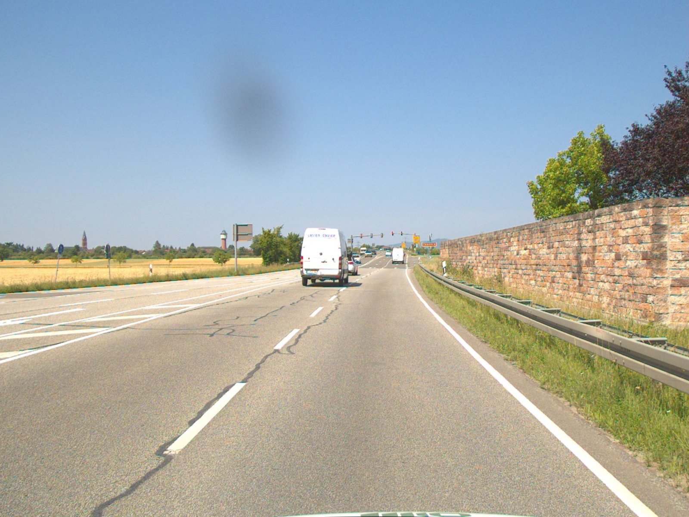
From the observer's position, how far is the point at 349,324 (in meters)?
15.3

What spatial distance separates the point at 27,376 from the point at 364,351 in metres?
4.86

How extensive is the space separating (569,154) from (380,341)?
12234 mm

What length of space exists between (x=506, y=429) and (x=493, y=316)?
904 centimetres

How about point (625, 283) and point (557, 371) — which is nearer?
point (557, 371)

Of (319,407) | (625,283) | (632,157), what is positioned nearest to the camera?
(319,407)

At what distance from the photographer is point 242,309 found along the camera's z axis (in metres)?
19.0

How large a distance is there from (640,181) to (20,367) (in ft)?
50.7

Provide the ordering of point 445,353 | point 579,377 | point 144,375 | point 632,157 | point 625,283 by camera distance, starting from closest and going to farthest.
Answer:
1. point 579,377
2. point 144,375
3. point 445,353
4. point 625,283
5. point 632,157

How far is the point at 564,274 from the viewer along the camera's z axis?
1792 centimetres

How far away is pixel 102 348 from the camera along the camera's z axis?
441 inches

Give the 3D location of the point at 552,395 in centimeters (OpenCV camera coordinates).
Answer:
(234, 147, 773)

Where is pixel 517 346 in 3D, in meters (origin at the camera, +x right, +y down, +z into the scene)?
(2.86, 1.39, 11.37)

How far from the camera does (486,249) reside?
2917cm

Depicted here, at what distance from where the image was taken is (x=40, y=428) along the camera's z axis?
20.1 feet

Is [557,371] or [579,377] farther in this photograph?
[557,371]

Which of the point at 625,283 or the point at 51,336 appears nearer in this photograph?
the point at 51,336

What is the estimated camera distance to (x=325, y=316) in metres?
17.3

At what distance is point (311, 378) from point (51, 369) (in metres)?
3.39

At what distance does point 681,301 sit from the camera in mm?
12268

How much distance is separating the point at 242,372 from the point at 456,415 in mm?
3436

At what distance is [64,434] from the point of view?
19.7 ft

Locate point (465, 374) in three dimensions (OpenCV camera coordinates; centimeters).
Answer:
(157, 144, 900)
